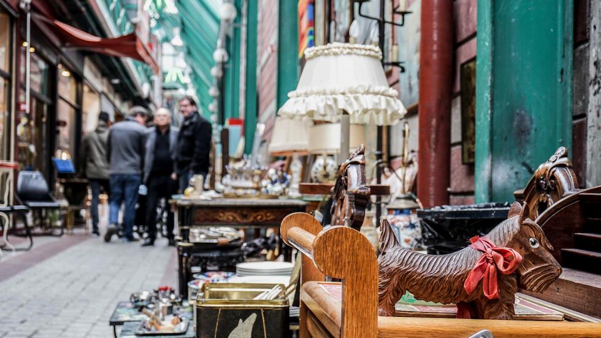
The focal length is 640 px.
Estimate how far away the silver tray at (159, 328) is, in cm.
245.1
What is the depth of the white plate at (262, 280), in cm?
218.6
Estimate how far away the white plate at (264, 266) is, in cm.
250.0
